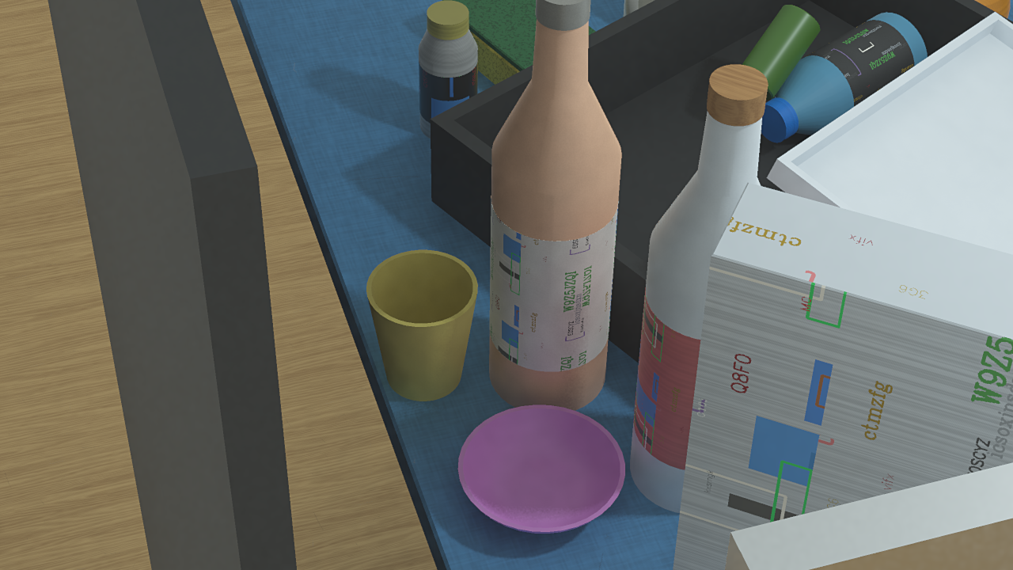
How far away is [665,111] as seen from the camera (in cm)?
144.1

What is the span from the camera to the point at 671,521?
1.16 meters

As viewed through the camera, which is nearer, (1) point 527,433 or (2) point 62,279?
(1) point 527,433

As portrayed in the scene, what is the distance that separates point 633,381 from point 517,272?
0.470 ft

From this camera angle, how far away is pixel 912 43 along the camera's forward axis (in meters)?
1.42

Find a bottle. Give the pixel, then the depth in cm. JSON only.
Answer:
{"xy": [445, 61], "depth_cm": 136.4}

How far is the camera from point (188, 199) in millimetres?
578

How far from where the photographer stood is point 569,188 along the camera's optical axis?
1.09 m

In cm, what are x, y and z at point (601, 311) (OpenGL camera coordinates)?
(5.9, -1.6, -117.8)

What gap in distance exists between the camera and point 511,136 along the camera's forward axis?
1096 millimetres

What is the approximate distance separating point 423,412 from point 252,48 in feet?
1.40

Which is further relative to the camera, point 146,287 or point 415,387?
point 415,387

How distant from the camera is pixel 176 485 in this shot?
1061mm

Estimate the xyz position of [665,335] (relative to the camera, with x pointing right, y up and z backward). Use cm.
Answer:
(8.9, -2.8, -107.2)

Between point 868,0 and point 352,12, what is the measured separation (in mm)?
408

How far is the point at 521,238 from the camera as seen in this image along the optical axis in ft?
3.68

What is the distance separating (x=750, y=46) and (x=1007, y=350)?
703 millimetres

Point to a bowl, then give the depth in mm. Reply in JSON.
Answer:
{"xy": [541, 469], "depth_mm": 1181}

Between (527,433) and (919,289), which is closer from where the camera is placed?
(919,289)
